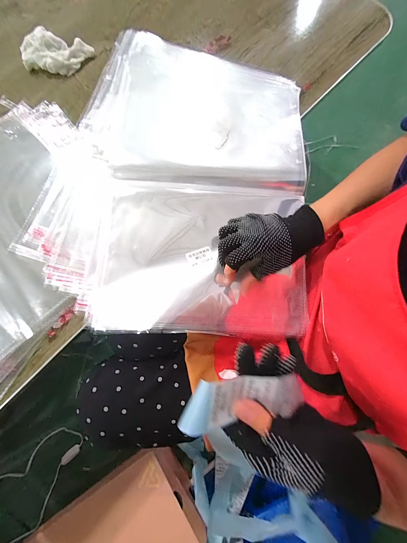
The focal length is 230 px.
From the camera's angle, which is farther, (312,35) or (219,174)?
(312,35)

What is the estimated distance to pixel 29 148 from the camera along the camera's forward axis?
1.206 ft

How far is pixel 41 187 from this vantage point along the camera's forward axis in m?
0.35

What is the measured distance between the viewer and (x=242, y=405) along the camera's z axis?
189 mm

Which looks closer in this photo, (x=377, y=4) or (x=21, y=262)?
(x=21, y=262)

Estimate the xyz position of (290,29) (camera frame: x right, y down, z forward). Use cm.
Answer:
(17.4, -48.1, 44.9)

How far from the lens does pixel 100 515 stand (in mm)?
553

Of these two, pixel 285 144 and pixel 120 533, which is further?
pixel 120 533

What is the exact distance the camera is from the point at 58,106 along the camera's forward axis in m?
0.38

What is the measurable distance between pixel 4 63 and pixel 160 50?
27.8cm

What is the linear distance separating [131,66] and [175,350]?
0.49 m

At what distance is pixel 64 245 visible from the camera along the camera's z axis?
33.3 centimetres

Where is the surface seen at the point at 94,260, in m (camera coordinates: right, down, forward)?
(-0.159, -0.016, 0.329)

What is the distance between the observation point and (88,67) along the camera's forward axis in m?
0.41

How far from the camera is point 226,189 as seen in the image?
353 millimetres

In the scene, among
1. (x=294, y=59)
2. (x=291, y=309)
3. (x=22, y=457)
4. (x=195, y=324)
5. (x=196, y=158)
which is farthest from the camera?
(x=22, y=457)

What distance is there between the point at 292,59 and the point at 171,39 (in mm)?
237

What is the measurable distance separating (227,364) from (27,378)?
273 mm

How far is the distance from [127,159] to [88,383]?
0.33 m

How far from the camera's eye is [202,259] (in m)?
0.34

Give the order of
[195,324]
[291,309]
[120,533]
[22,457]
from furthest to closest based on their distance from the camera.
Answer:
[22,457]
[120,533]
[291,309]
[195,324]

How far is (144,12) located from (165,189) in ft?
1.32

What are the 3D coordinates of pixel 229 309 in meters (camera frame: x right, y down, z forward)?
(0.036, 0.054, 0.319)
